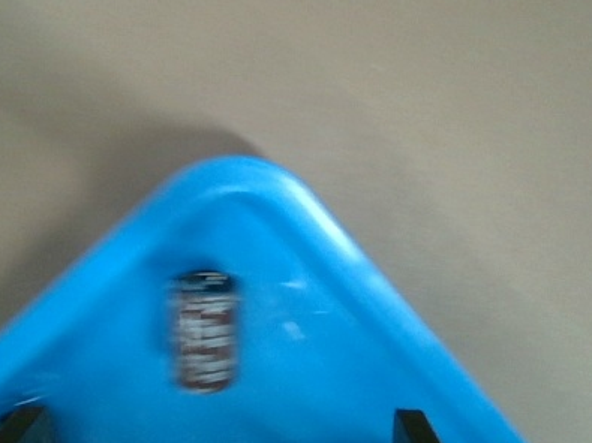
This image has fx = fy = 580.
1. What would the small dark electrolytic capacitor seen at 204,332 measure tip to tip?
Looks like 5.1 centimeters.
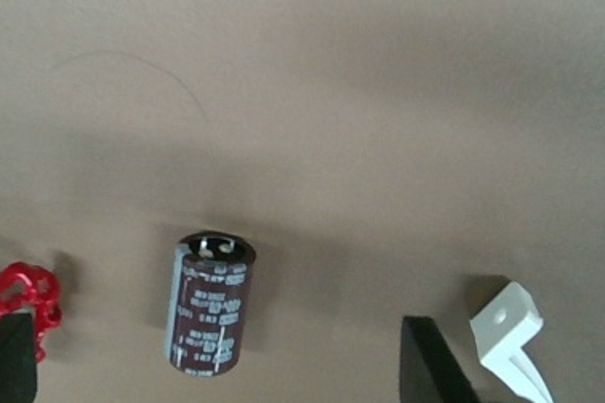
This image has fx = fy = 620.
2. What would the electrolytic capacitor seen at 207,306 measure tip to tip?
Looks like 5.3 centimeters.
